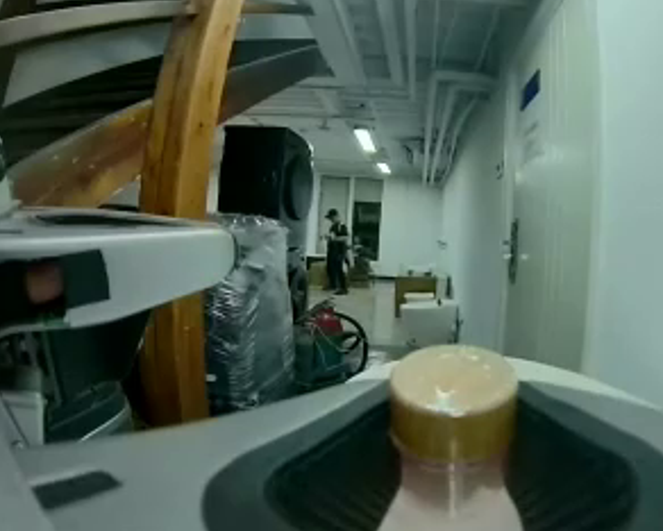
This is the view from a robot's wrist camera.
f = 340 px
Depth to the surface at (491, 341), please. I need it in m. 1.77
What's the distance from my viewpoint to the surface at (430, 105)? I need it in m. 2.37
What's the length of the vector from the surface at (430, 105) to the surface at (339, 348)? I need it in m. 1.86
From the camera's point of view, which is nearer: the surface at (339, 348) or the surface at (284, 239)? surface at (284, 239)
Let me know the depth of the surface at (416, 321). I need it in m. 3.39
